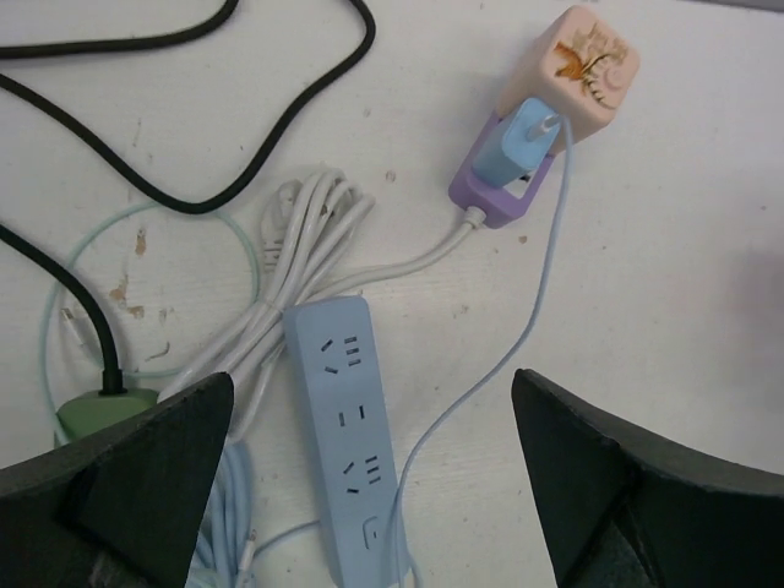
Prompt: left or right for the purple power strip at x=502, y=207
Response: right

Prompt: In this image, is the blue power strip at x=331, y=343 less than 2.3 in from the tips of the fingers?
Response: no

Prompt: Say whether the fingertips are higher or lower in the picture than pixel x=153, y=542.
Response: higher

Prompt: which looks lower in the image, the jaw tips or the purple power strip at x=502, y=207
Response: the jaw tips

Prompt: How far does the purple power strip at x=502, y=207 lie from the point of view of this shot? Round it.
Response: 12 in

